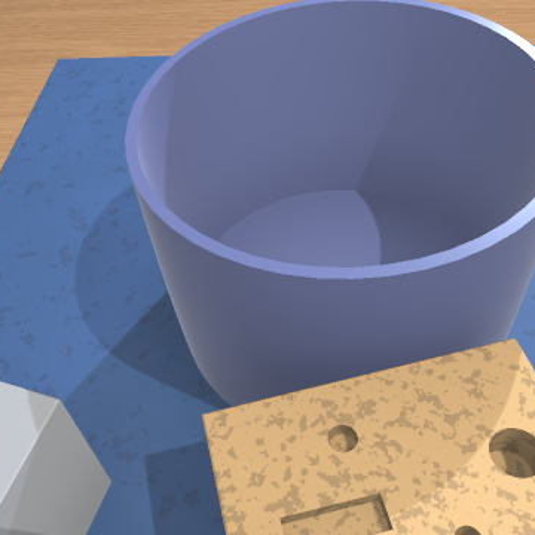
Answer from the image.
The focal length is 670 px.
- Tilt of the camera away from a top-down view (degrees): 40
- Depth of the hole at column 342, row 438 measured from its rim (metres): 0.005
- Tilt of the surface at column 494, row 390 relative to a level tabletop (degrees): 0
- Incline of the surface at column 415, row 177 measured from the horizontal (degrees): 88
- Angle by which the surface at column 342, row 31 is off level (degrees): 90
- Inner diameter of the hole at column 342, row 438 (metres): 0.007
